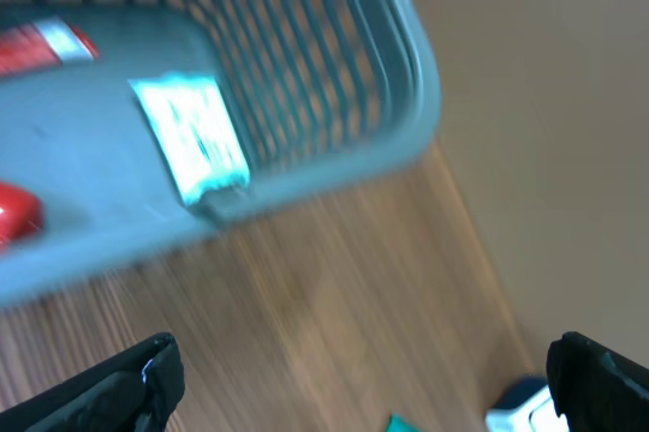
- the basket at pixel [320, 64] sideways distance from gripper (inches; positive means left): +1.6
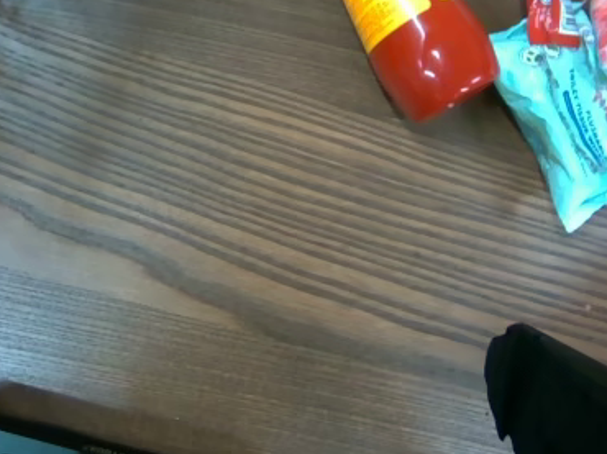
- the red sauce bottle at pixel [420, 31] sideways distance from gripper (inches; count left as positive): -3.7
